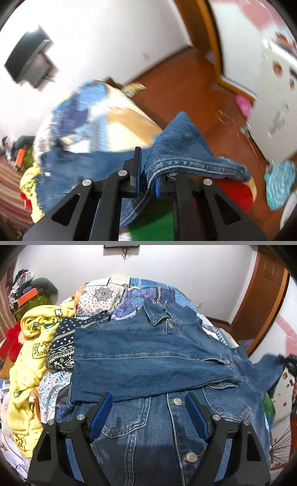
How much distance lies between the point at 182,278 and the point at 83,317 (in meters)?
1.418

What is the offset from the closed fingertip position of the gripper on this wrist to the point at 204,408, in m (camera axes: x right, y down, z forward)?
(0.046, 0.001, -0.050)

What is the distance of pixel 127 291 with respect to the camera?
52.9 cm

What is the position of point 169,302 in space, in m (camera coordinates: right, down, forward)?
(0.105, -0.318, 0.515)

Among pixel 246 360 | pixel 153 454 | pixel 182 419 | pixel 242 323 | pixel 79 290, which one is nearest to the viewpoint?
pixel 153 454

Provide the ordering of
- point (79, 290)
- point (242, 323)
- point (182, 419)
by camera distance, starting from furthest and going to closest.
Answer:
point (242, 323), point (79, 290), point (182, 419)

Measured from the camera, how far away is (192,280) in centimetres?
119.0

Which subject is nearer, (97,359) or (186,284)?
(97,359)

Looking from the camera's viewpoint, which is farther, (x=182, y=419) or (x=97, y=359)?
(x=97, y=359)

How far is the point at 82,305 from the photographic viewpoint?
41.8cm

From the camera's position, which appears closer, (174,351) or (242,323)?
(174,351)

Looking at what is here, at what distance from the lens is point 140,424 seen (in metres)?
0.155

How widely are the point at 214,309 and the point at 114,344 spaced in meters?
2.063

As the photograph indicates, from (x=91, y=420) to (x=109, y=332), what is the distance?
0.250m

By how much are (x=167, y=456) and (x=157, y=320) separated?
0.290 meters

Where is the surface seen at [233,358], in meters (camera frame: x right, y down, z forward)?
(0.276, -0.020, 0.295)

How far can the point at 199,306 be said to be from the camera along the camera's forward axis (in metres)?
1.558

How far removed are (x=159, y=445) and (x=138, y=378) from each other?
5.06 inches

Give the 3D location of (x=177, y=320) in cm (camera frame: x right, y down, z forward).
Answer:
(8.2, -12.5, 30.1)

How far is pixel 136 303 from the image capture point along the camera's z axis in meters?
0.455

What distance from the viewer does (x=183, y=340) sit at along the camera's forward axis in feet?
0.934

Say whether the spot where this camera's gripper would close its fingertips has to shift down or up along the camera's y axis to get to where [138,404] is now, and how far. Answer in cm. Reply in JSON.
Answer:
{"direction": "down", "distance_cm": 3.3}

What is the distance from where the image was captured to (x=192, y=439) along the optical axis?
127mm

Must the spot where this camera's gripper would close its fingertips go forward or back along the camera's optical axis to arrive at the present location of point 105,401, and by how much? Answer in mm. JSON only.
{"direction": "back", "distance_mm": 38}

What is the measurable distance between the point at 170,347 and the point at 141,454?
0.757 ft

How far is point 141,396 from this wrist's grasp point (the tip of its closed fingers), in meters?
0.069

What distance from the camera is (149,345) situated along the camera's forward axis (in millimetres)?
266
